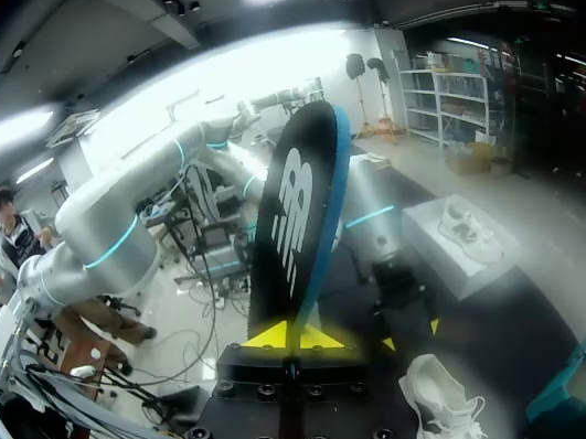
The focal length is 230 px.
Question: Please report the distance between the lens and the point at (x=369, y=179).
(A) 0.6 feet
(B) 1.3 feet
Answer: B

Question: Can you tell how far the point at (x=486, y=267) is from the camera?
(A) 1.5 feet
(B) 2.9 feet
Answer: A

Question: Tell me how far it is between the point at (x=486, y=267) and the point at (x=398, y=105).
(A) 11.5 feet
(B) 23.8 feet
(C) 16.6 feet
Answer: C

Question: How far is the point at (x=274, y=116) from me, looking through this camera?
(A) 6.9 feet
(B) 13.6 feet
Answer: B

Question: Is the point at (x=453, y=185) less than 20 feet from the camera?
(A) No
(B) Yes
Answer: B

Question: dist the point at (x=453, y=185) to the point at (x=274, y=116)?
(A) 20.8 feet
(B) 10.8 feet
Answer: B

